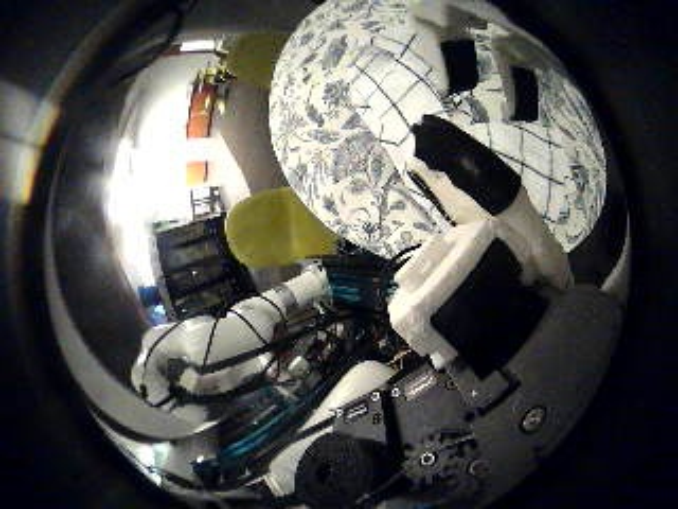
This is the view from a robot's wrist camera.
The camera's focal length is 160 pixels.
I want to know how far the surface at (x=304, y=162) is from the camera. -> It's 37.8 cm away.
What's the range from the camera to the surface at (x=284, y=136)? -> 39.4 cm.
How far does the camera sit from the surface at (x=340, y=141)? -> It's roughly 29.6 cm from the lens.
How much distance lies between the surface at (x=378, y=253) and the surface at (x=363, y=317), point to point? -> Looks like 26.7 cm.
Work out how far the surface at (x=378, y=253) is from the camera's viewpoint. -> Depth: 31.6 cm.
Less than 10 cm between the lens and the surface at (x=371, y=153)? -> nope
